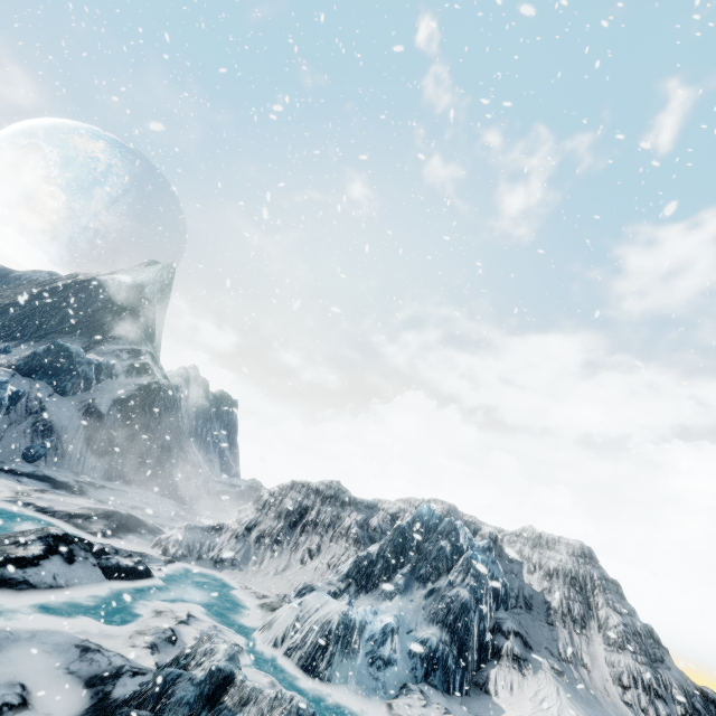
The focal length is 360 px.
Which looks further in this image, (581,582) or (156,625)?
(581,582)

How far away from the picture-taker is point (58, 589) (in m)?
9.03

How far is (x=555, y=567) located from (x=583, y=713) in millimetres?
5819

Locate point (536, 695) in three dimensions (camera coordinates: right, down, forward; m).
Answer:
(5.10, 9.64, 10.23)

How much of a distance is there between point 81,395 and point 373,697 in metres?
36.3

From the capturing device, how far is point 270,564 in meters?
16.5

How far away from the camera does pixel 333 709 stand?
8.17 metres

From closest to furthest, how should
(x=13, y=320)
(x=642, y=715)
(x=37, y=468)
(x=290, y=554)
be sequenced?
1. (x=642, y=715)
2. (x=290, y=554)
3. (x=37, y=468)
4. (x=13, y=320)

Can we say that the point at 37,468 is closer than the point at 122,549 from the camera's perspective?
No

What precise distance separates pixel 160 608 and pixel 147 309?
53162 mm

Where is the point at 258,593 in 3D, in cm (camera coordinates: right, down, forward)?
(-378, 899, 1366)

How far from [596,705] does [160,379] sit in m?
44.6

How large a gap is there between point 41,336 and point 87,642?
48.8 m

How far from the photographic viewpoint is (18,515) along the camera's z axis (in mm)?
14602

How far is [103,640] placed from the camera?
7480 mm

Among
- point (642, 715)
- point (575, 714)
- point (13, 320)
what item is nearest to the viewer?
point (575, 714)

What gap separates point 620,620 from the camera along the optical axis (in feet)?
43.2

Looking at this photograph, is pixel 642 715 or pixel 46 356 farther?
pixel 46 356

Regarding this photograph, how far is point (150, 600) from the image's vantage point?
34.6 feet

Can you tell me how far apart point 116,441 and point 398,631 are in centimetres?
3106

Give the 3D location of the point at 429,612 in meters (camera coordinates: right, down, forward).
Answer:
(2.49, 8.91, 12.53)

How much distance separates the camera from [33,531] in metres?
10.3

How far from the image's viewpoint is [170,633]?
26.7ft
